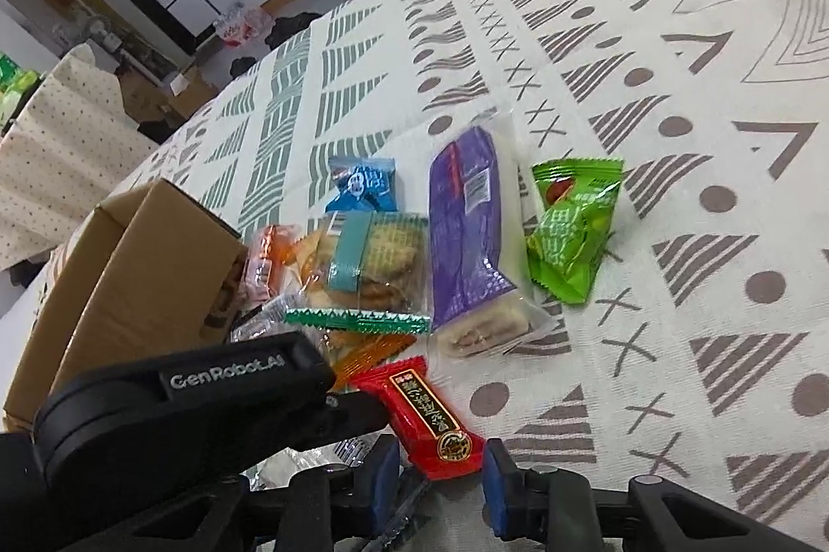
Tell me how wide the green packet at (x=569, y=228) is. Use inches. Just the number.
1.2

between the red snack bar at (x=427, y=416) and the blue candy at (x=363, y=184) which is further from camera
blue candy

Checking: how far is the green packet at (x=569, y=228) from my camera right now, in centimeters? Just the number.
17.8

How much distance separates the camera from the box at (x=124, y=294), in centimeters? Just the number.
22.5

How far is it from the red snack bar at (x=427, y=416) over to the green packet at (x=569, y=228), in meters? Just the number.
0.089

